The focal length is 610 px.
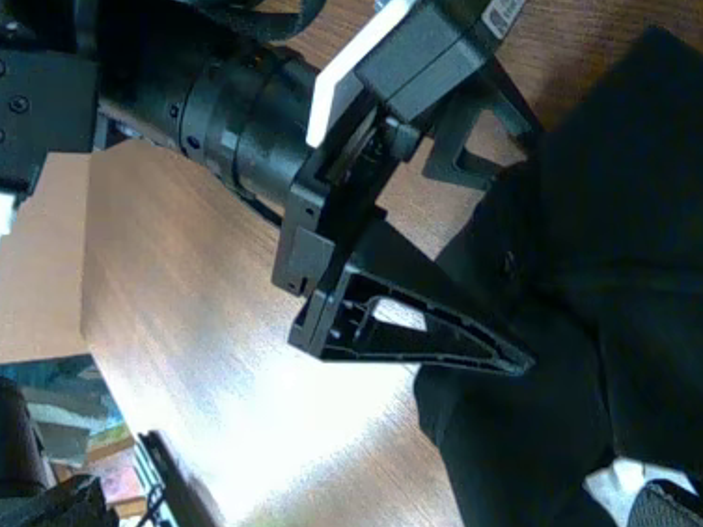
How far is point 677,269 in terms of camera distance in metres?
0.214

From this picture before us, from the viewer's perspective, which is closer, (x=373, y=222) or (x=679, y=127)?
(x=373, y=222)

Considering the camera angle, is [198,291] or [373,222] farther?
[198,291]

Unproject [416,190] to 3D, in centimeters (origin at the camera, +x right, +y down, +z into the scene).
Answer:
(4.0, -4.4, 36.7)

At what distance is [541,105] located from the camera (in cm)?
29.4

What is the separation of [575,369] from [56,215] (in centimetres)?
89.8

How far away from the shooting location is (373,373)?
402 mm

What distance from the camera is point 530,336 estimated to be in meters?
0.257

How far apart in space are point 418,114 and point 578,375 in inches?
4.92

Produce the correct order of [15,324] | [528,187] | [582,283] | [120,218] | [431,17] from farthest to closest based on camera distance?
[15,324], [120,218], [528,187], [582,283], [431,17]

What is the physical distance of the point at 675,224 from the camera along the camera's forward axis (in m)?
0.215

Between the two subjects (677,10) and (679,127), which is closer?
(679,127)

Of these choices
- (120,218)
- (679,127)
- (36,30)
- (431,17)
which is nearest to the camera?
(431,17)

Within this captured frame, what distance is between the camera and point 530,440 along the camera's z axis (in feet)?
0.825

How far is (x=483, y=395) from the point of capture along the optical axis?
27.2 cm

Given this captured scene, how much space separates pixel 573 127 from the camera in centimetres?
24.7

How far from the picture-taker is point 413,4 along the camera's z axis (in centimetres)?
17.5

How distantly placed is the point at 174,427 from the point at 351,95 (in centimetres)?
59.0

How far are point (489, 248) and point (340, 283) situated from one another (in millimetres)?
100

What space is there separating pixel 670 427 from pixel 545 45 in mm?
184

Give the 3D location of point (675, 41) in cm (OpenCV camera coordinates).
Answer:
(12.0, -8.2, 22.2)

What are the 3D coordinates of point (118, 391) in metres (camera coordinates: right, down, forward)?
(-0.335, 0.186, 0.874)

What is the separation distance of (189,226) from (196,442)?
231mm
